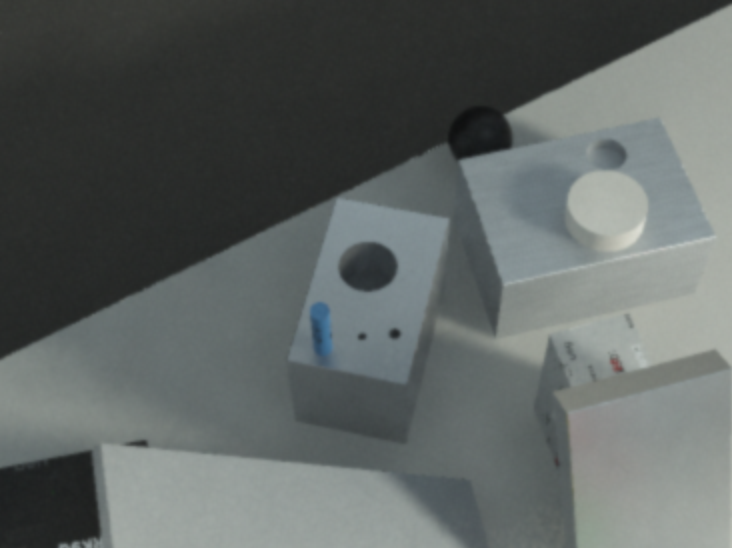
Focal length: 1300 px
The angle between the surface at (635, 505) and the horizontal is 62 deg.
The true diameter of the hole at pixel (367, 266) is 1.2 in.
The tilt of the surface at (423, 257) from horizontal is 0 deg.
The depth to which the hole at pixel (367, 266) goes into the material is 1.1 in.
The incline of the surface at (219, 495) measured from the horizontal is 36 deg.
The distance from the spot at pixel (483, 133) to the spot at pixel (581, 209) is 4.0 in.
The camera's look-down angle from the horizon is 58 deg.
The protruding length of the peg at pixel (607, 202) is 0.6 in.
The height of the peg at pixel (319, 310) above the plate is 1.4 in.
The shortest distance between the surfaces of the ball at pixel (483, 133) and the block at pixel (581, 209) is 0.8 in.
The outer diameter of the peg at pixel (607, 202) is 1.7 in.
